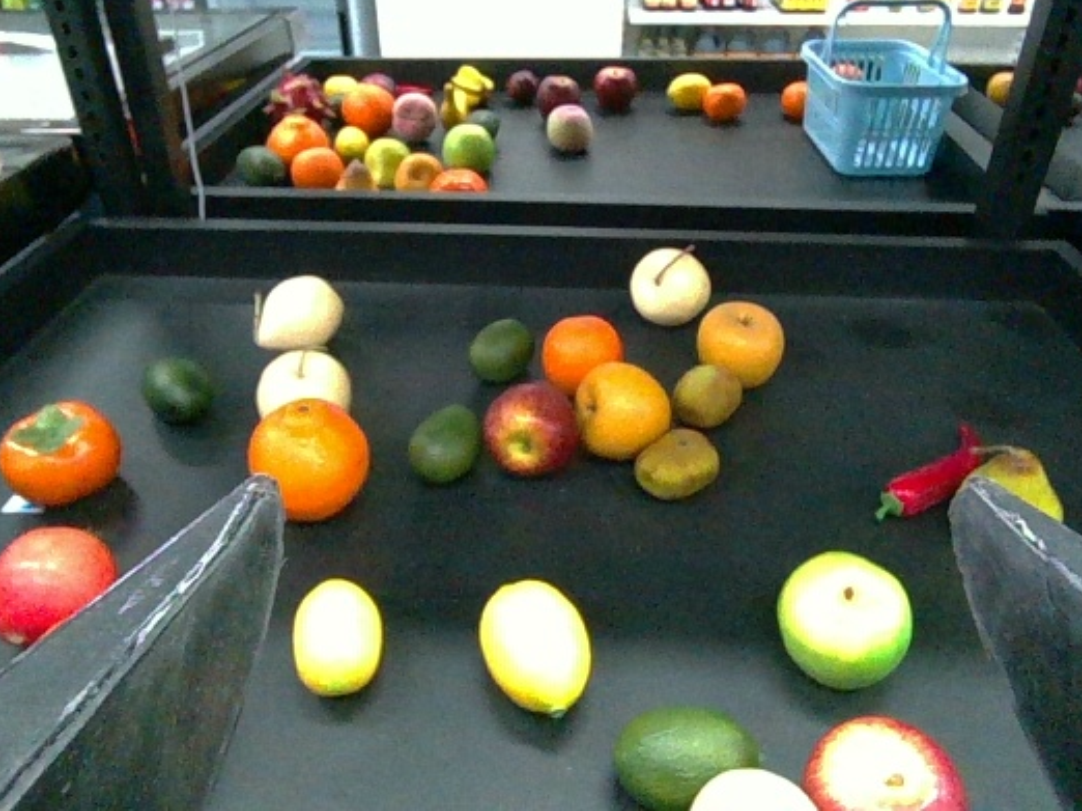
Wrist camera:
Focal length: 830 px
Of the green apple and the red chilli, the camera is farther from the red chilli.
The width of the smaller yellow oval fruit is 2.4 inches.
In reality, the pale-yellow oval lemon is 3.3 inches wide.
